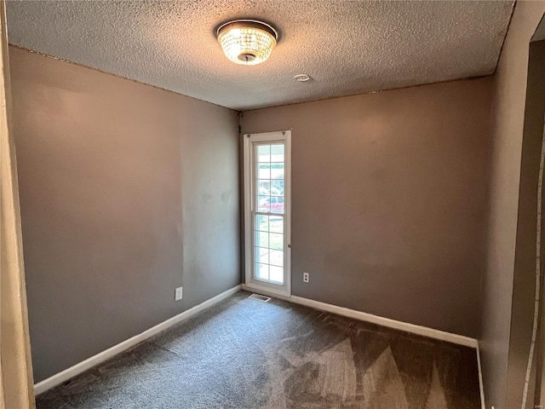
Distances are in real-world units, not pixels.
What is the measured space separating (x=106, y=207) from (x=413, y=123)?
2.79 m

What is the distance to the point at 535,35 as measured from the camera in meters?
1.11

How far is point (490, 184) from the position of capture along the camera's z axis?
88.8 inches

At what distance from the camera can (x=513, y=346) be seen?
4.02 ft

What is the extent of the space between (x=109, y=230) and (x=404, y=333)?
9.33ft

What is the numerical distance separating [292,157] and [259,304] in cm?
176

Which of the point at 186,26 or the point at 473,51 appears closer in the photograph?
the point at 186,26

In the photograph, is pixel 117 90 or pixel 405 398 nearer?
pixel 405 398

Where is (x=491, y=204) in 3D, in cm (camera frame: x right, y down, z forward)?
(152, 0, 215)

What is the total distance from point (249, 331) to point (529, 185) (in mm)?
2550

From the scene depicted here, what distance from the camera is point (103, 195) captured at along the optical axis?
2.51 metres

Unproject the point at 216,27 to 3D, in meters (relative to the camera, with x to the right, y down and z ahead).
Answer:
(-0.31, -0.99, 1.73)

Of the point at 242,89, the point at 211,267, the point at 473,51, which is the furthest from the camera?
the point at 211,267

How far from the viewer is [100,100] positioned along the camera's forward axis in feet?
8.06

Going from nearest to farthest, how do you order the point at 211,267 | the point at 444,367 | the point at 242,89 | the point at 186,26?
the point at 186,26 < the point at 444,367 < the point at 242,89 < the point at 211,267

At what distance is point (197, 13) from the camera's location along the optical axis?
5.18 feet

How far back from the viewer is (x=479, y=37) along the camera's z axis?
1.85 meters

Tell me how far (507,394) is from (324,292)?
2301 millimetres

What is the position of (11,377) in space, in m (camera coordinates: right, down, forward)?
(-0.68, 0.45, 0.81)

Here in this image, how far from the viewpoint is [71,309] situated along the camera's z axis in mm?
2344

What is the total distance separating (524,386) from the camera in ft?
3.97

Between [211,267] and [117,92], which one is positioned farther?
[211,267]

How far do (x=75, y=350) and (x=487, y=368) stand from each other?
9.54 ft
